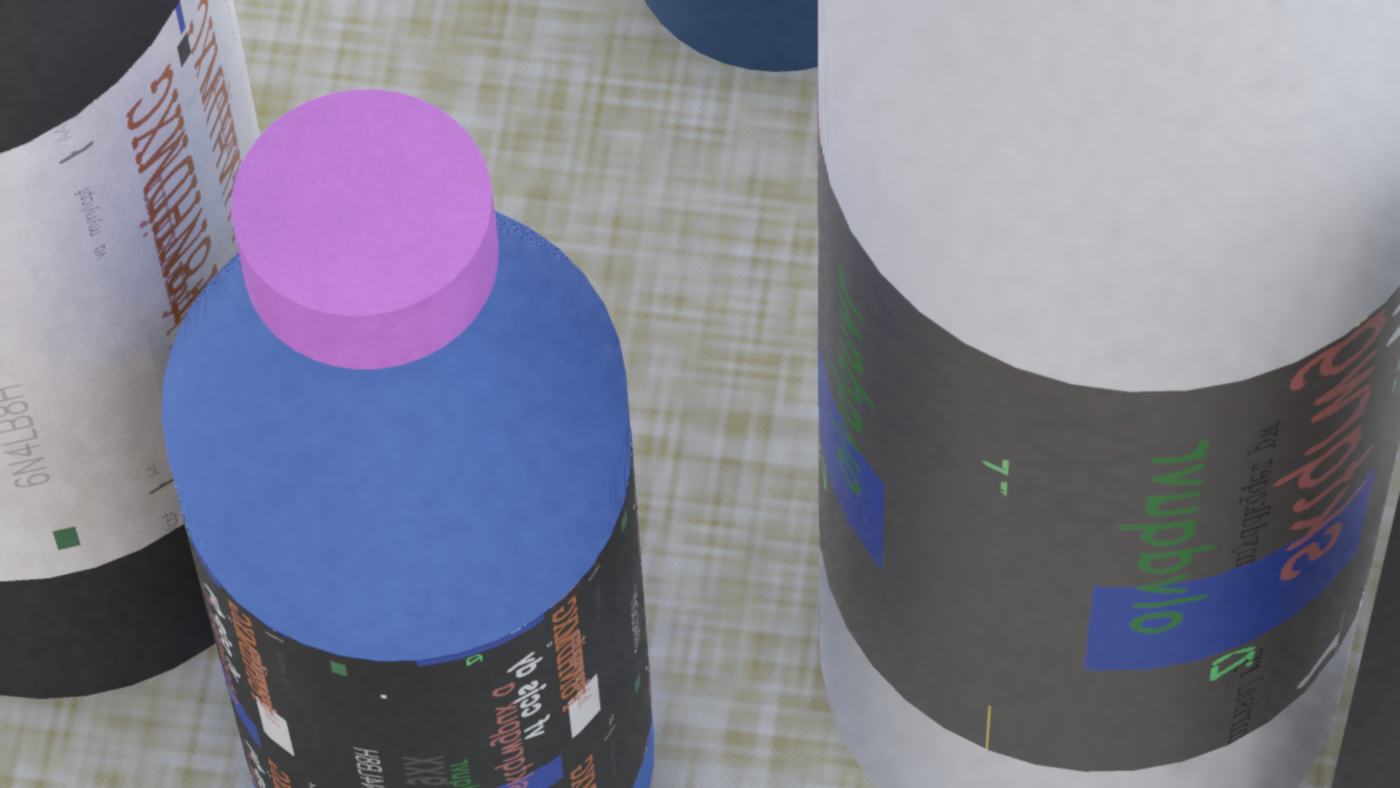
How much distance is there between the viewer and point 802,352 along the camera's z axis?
740 mm

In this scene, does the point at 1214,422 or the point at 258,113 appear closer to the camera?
the point at 1214,422

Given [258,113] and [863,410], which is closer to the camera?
[863,410]

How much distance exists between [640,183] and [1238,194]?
23.2 centimetres

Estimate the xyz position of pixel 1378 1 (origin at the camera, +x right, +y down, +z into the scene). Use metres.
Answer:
(0.072, -0.042, 0.525)

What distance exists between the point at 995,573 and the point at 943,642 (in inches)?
1.13

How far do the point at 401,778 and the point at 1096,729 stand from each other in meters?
0.091

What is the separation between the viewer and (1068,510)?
0.596m

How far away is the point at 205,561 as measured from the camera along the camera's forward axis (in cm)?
61.9

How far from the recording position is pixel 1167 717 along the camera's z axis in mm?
650

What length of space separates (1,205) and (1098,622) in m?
0.146

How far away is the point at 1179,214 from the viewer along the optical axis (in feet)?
1.748

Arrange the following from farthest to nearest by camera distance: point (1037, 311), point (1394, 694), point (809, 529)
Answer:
point (809, 529), point (1394, 694), point (1037, 311)

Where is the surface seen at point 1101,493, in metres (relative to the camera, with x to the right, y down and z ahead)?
(0.048, 0.012, 0.590)

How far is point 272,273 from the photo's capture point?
1.855 feet

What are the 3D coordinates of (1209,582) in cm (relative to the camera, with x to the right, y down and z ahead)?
(6.3, 2.3, 61.4)

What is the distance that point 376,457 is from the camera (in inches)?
23.07

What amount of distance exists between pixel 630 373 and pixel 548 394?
143 millimetres

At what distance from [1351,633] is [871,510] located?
8.4 cm

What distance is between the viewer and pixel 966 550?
2.022ft

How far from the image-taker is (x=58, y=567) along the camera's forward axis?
67.9 cm

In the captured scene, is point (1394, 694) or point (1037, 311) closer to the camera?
point (1037, 311)

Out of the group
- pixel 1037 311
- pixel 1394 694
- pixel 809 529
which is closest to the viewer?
pixel 1037 311
